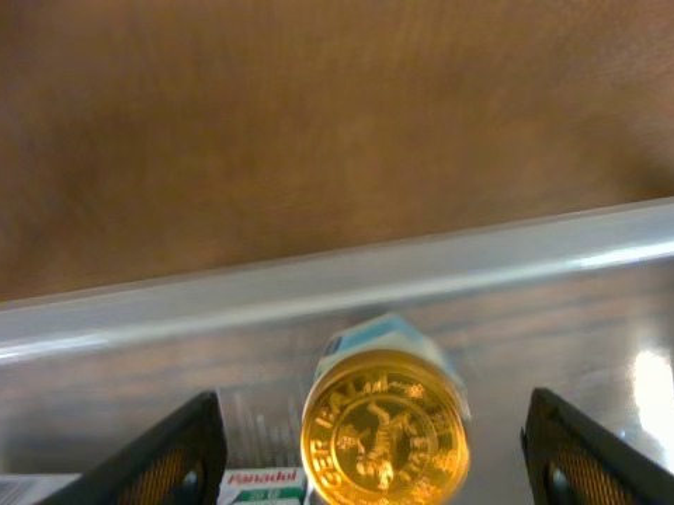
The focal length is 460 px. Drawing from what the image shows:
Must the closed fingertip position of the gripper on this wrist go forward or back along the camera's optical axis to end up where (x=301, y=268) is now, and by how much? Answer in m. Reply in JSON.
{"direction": "forward", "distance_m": 0.064}

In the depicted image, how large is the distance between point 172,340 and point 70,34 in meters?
0.108

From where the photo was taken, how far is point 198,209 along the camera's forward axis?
0.523 feet

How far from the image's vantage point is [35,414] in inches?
6.70

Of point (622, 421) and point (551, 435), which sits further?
point (622, 421)

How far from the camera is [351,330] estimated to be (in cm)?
15.7

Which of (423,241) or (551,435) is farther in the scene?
(423,241)

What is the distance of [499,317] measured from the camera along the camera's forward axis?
15.3 cm

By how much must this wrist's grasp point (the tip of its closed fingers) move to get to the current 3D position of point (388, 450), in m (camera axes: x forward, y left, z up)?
(0.008, -0.004, -0.012)

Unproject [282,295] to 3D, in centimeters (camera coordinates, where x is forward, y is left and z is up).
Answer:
(16.0, 1.8, -1.5)

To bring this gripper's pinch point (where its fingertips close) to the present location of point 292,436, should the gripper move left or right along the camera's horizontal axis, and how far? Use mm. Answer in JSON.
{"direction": "left", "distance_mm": 23}

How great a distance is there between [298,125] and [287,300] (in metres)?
0.060

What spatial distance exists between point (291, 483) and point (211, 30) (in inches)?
5.95

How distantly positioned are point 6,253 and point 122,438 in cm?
7.6

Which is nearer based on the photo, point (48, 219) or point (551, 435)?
point (551, 435)

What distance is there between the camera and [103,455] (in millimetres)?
169

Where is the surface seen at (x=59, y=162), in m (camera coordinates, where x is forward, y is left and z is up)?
(0.163, 0.094, 0.031)

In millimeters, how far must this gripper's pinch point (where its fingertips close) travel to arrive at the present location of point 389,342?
21

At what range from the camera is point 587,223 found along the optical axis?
0.147 m

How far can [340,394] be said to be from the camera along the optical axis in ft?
0.346

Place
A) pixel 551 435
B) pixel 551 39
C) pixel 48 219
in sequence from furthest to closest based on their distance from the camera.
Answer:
pixel 48 219 > pixel 551 39 > pixel 551 435

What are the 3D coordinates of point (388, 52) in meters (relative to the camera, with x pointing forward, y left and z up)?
(0.150, -0.017, 0.066)

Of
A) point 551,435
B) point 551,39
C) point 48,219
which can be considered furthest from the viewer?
point 48,219

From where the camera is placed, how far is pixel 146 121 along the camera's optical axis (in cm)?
15.9

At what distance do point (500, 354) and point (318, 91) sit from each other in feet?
0.357

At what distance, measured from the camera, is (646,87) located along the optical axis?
14.2 centimetres

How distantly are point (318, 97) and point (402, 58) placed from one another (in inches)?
1.21
